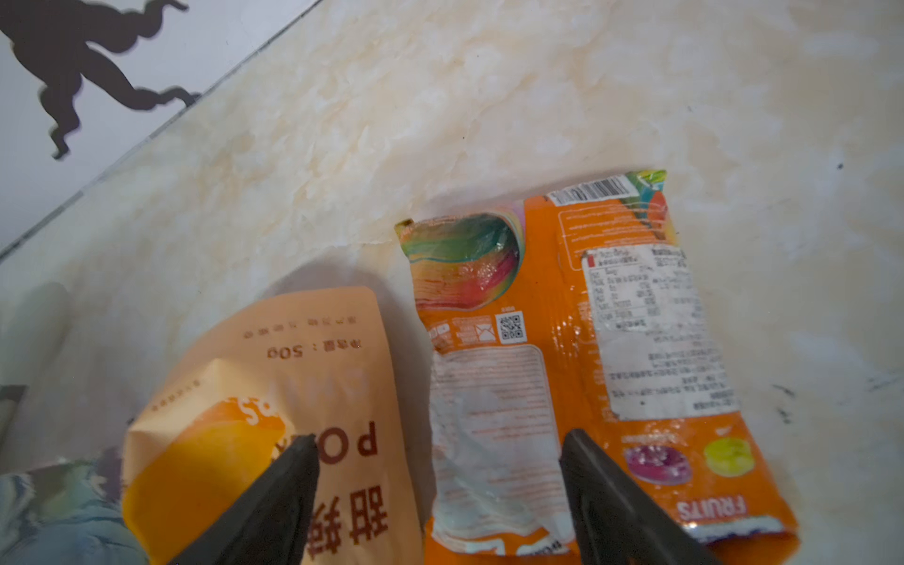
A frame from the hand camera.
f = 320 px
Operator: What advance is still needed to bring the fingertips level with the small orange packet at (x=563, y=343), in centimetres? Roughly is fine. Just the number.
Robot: 4
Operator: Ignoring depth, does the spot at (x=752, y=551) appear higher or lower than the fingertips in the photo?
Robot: lower
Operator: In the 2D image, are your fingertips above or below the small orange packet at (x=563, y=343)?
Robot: below
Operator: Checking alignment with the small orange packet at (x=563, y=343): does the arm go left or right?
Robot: right
